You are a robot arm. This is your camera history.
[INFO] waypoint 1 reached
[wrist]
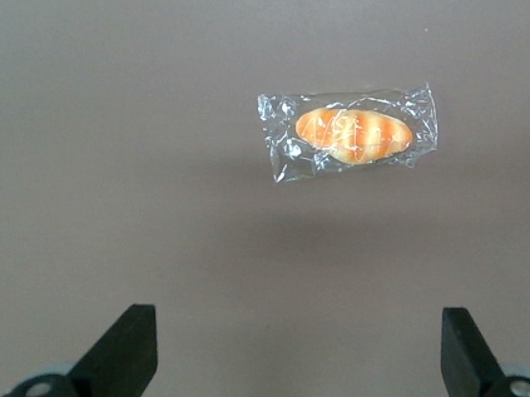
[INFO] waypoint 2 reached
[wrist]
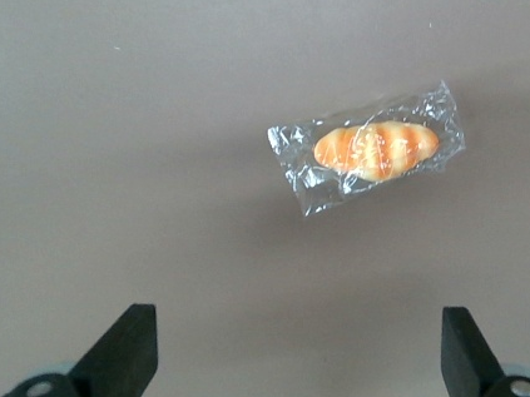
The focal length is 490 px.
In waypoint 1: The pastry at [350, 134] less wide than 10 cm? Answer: Yep
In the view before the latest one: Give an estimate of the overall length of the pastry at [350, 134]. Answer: That's around 13.9 cm.
